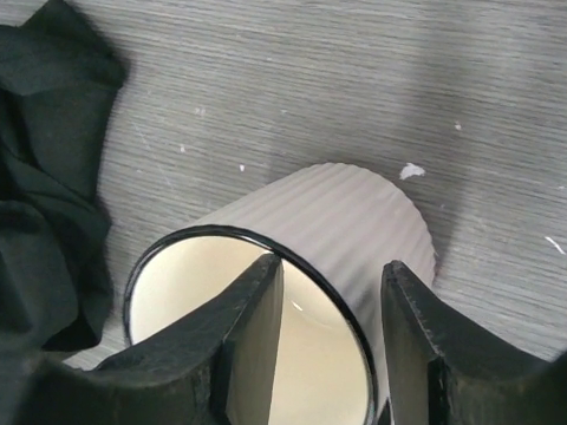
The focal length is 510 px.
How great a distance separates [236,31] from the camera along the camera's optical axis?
229 mm

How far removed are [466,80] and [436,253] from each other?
0.074 meters

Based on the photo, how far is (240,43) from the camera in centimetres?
23.0

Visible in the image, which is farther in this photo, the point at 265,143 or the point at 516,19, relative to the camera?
the point at 265,143

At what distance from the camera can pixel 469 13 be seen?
18.3cm

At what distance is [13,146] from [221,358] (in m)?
0.244

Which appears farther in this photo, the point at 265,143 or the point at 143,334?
the point at 265,143

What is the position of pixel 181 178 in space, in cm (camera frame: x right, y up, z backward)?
(-5.1, 1.7, -26.9)

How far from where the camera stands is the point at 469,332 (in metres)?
0.087

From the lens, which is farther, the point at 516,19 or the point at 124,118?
the point at 124,118

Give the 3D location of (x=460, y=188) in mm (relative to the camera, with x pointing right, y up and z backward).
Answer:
(73, 10, -204)

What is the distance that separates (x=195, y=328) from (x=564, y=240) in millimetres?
160

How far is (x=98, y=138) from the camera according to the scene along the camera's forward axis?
27.5cm

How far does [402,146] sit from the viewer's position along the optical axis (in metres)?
0.210

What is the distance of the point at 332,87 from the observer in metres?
0.217

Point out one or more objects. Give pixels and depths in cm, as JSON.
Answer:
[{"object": "mug", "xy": [353, 215], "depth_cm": 17.1}]

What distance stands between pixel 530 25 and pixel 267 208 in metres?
0.116

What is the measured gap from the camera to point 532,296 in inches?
8.01
